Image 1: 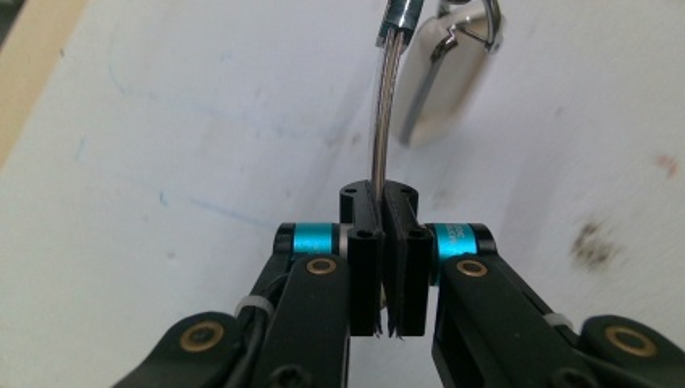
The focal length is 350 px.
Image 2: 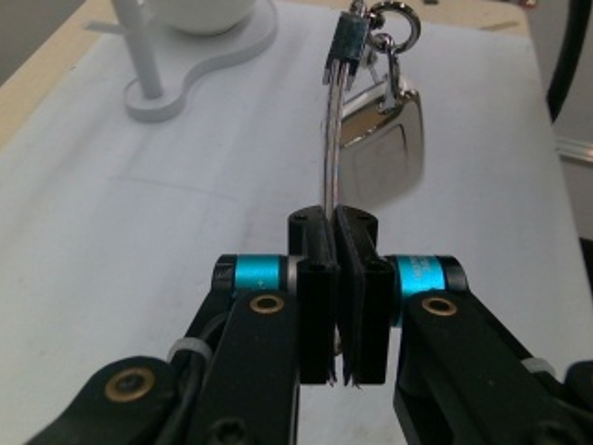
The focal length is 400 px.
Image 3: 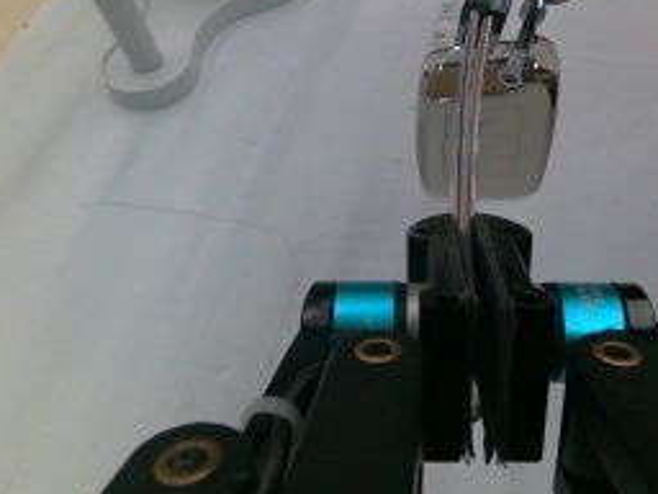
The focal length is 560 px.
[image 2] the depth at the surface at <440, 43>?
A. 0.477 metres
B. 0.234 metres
A. 0.477 metres
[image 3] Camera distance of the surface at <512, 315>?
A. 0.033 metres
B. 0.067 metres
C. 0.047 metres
B. 0.067 metres
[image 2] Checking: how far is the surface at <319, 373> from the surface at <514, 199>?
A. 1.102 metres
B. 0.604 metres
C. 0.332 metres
C. 0.332 metres
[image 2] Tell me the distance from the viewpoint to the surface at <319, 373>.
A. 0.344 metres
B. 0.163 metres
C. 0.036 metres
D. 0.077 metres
D. 0.077 metres
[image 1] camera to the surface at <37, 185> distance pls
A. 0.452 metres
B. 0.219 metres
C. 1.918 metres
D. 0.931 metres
B. 0.219 metres
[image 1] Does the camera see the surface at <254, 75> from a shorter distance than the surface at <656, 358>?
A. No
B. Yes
A. No
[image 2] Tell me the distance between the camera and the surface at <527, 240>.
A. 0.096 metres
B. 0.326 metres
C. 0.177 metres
B. 0.326 metres
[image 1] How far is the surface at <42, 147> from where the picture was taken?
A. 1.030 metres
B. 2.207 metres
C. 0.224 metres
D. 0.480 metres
C. 0.224 metres
